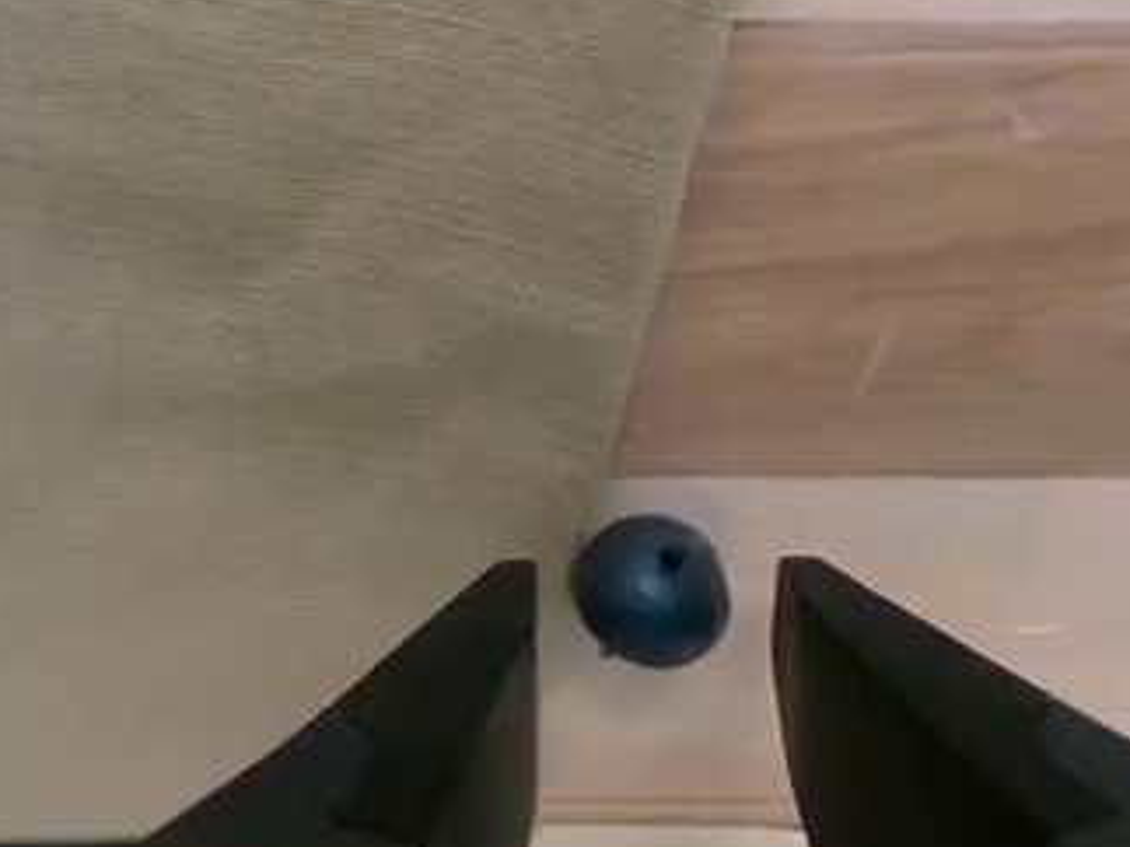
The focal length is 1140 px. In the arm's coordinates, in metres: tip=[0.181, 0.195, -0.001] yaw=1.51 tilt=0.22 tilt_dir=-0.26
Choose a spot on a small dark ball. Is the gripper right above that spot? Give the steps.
Small dark ball: pixel (648, 565)
Spot straight below the gripper: (672, 587)
Gap right in the image ≈ -0.002 m
Gap up in the image ≈ 0.001 m
Image right, in the arm's axes = (cos(yaw), sin(yaw)) = (cos(1.51), sin(1.51)) = (0.061, 0.998)
Image up, in the arm's axes = (-sin(yaw), cos(yaw)) = (-0.998, 0.061)
Move = gap right * image right + gap up * image up = -0.002 * (0.061, 0.998) + 0.001 * (-0.998, 0.061) = (-0.001, -0.002) m
Goal = tip + move = (0.181, 0.195) + (-0.001, -0.002) = (0.180, 0.193) m
Length of the move = sqrt((-0.001)^2 + (-0.002)^2) = 0.002 m
Lined up (within 0.02 m)? 0.002 < 0.02, so yes
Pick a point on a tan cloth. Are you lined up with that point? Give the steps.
Tan cloth: pixel (57, 134)
Spot straight below the gripper: (672, 587)
Gap right in the image ≈ -0.054 m
Gap up in the image ≈ 0.043 m
Image right, in the arm's axes = (cos(yaw), sin(yaw)) = (cos(1.51), sin(1.51)) = (0.061, 0.998)
Image up, in the arm's axes = (-sin(yaw), cos(yaw)) = (-0.998, 0.061)
Move = gap right * image right + gap up * image up = -0.054 * (0.061, 0.998) + 0.043 * (-0.998, 0.061) = (-0.046, -0.051) m
Goal = tip + move = (0.181, 0.195) + (-0.046, -0.051) = (0.135, 0.144) m
Length of the move = sqrt((-0.046)^2 + (-0.051)^2) = 0.069 m
Lined up (within 0.02 m)? 0.069 >= 0.02, so no
